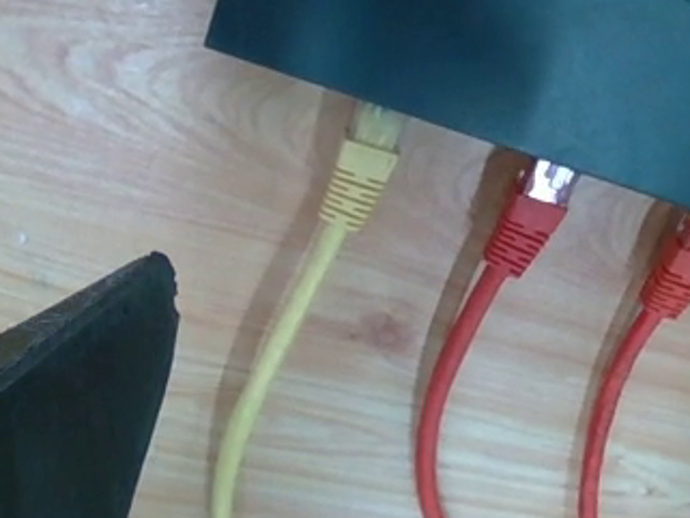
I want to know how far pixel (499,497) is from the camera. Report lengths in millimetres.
about 281 mm

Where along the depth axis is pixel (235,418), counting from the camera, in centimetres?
about 25.4 cm

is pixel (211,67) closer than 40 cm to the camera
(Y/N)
Y

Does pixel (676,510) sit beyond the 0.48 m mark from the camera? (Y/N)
N

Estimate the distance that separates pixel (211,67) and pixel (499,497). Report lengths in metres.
about 0.153 m

